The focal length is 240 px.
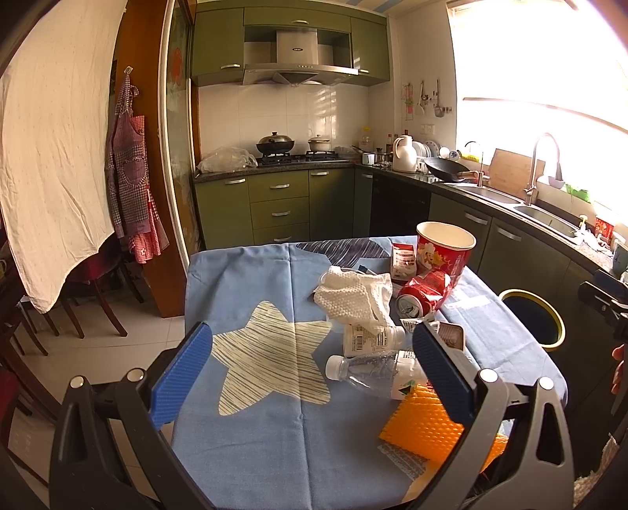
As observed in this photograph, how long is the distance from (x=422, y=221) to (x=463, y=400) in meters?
1.341

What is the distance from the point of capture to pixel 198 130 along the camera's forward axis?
1.785 meters

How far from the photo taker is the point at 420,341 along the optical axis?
3.93 inches

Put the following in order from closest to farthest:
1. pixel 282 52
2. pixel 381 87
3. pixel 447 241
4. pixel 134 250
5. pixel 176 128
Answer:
pixel 447 241, pixel 134 250, pixel 176 128, pixel 282 52, pixel 381 87

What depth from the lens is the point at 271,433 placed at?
0.719 ft

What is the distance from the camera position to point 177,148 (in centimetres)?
122.6

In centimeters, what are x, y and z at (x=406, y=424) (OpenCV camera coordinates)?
(9.4, 16.6, 18.4)

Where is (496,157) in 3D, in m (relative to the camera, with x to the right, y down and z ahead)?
(1.180, -0.637, 1.107)

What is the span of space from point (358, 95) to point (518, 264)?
2235mm

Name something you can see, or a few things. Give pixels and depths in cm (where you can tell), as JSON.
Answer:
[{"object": "crushed red can", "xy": [424, 292], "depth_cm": 35.2}, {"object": "red paper bucket", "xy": [446, 247], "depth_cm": 39.8}, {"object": "orange bubble mailer", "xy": [428, 428], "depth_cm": 17.0}, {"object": "crumpled white paper towel", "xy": [353, 294], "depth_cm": 30.5}, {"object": "clear plastic bottle", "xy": [373, 371]}, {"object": "blue cloth", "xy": [255, 283], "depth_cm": 49.0}]

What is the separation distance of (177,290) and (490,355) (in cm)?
149.6

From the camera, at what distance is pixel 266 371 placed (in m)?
0.303

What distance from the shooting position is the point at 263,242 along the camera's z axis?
76.18 inches

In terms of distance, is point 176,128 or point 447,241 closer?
point 447,241

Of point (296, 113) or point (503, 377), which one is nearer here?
point (503, 377)

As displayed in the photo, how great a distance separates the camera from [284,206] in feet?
6.069

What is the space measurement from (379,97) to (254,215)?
1.697 meters

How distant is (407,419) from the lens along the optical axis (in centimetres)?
18.5
